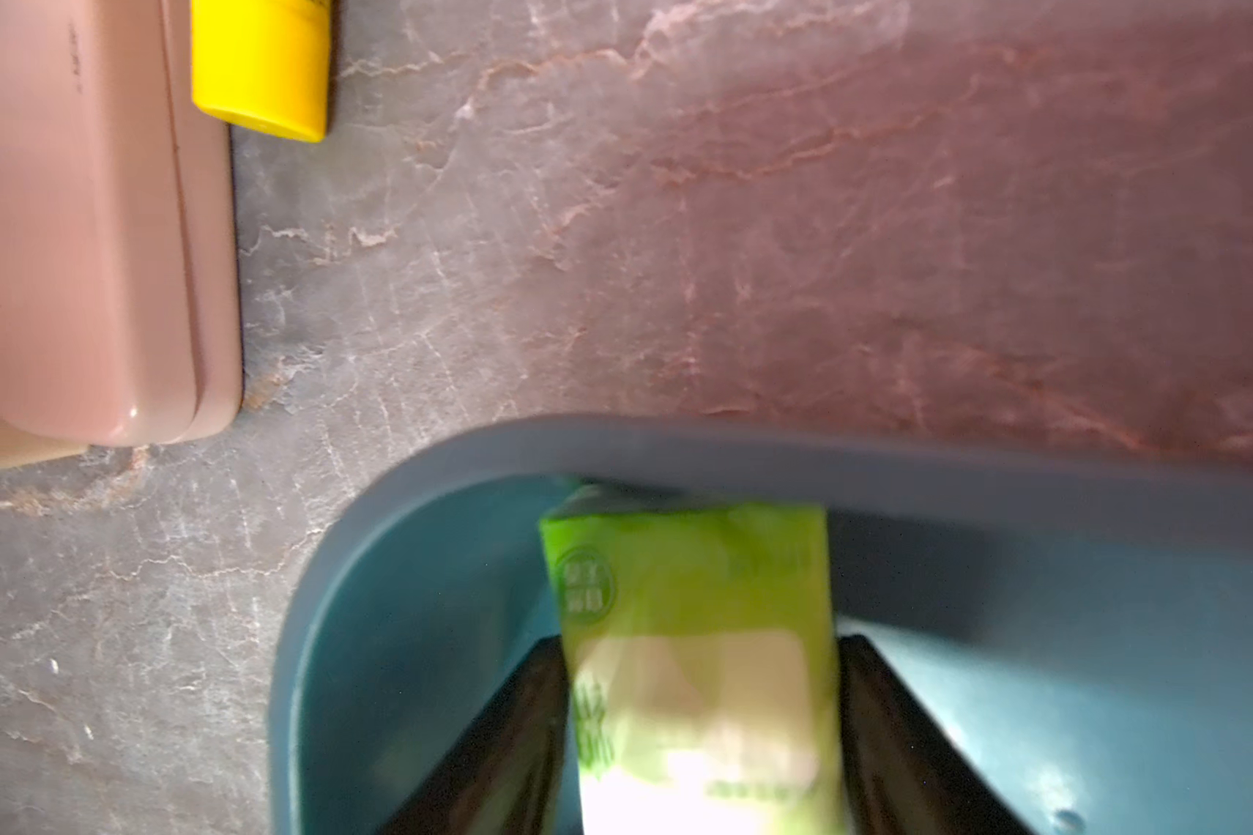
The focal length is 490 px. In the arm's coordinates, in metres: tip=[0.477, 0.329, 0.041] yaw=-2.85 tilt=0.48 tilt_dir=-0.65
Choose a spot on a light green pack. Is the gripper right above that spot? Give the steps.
Light green pack: pixel (690, 586)
Spot straight below the gripper: (696, 667)
Gap right in the image ≈ 0.002 m
Gap up in the image ≈ 0.020 m
Image right, in the arm's axes = (cos(yaw), sin(yaw)) = (cos(-2.85), sin(-2.85)) = (-0.958, -0.287)
Image up, in the arm's axes = (-sin(yaw), cos(yaw)) = (0.287, -0.958)
Move = gap right * image right + gap up * image up = 0.002 * (-0.958, -0.287) + 0.020 * (0.287, -0.958) = (0.004, -0.020) m
New position = tip + move = (0.477, 0.329) + (0.004, -0.020) = (0.481, 0.309) m
Length of the move = sqrt(0.004^2 + (-0.020)^2) = 0.02040 m
Lined up (within 0.02 m)? 0.02040 >= 0.02, so no
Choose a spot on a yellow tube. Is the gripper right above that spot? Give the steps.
Yellow tube: pixel (261, 0)
Spot straight below the gripper: (696, 667)
Gap right in the image ≈ -0.104 m
Gap up in the image ≈ 0.130 m
Image right, in the arm's axes = (cos(yaw), sin(yaw)) = (cos(-2.85), sin(-2.85)) = (-0.958, -0.287)
Image up, in the arm's axes = (-sin(yaw), cos(yaw)) = (0.287, -0.958)
Move = gap right * image right + gap up * image up = -0.104 * (-0.958, -0.287) + 0.130 * (0.287, -0.958) = (0.137, -0.095) m
New position = tip + move = (0.477, 0.329) + (0.137, -0.095) = (0.614, 0.234) m
Length of the move = sqrt(0.137^2 + (-0.095)^2) = 0.167 m
Lined up (within 0.02 m)? 0.167 >= 0.02, so no
